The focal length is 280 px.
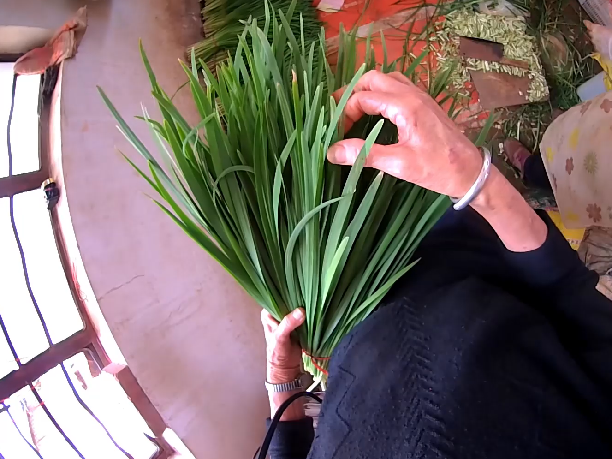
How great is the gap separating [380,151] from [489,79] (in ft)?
3.447

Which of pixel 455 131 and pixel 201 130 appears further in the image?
pixel 201 130

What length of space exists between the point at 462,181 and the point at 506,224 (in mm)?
68

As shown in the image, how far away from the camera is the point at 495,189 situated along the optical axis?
0.581 ft

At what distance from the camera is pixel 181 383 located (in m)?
0.735

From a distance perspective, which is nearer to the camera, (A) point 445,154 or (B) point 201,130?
(A) point 445,154

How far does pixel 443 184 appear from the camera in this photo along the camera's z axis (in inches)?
7.32

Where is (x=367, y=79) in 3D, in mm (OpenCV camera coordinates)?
(49, -131, 216)

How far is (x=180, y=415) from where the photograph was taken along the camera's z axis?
66.2 centimetres

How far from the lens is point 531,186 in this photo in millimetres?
909

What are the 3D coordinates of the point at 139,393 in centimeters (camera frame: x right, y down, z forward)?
(-47.2, 43.5, 57.8)

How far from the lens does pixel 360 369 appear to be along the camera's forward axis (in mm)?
237

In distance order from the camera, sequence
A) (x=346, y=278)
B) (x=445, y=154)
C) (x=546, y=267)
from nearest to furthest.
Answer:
(x=445, y=154) < (x=546, y=267) < (x=346, y=278)

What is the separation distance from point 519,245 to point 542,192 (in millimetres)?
979

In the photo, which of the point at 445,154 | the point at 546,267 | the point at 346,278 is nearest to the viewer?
the point at 445,154

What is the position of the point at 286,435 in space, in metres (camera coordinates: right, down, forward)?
(-0.041, 0.312, 0.348)

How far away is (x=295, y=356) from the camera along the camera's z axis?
1.314ft

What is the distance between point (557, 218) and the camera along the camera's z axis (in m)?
0.691

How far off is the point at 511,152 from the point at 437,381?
116.8cm

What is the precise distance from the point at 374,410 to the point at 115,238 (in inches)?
32.98

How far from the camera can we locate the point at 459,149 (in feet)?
0.577

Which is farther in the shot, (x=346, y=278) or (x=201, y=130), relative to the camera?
(x=346, y=278)

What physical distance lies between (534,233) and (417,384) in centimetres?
16.8
